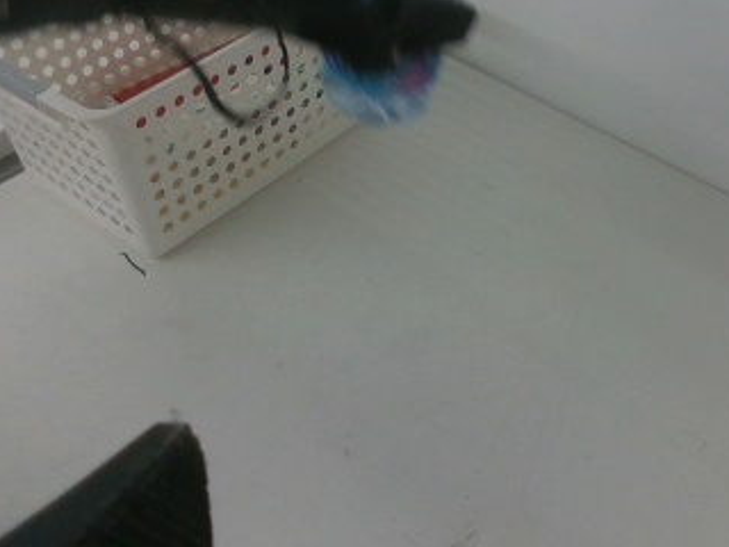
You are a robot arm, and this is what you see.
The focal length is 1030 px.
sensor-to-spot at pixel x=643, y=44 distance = 30 in.
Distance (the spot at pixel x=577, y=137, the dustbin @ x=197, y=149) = 13 in.
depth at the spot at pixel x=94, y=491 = 4 in.
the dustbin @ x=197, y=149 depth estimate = 29 in.
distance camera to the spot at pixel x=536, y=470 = 25 in.
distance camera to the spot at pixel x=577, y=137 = 34 in.
